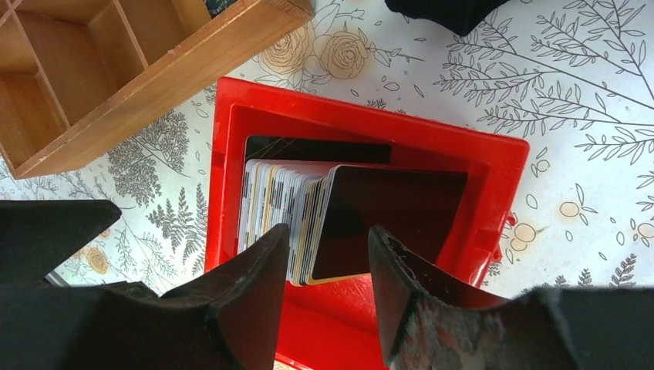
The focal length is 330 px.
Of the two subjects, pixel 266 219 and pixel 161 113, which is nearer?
pixel 266 219

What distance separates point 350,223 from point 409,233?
1.43 inches

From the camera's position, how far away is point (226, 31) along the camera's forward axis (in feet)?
0.552

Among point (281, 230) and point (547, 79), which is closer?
point (281, 230)

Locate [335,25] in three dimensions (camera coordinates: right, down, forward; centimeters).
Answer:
(0.3, -9.4, 19.1)

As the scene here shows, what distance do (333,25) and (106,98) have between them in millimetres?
182

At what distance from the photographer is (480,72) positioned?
0.560ft

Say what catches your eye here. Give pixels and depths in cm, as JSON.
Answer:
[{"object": "red plastic bin", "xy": [493, 165], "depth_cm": 10.6}, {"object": "credit cards", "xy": [293, 209], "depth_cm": 14.8}]

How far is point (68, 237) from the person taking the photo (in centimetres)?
18.3

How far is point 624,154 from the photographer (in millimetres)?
157

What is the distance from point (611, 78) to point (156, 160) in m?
0.293

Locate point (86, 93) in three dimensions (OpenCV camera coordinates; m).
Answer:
(-0.175, -0.069, 0.237)

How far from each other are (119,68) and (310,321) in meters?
0.238

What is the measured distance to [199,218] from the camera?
263 mm

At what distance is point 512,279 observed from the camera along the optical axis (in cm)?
18.9

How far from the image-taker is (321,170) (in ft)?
0.487

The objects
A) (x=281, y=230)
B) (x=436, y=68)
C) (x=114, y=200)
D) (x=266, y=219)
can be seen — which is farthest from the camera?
(x=114, y=200)

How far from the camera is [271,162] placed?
152mm
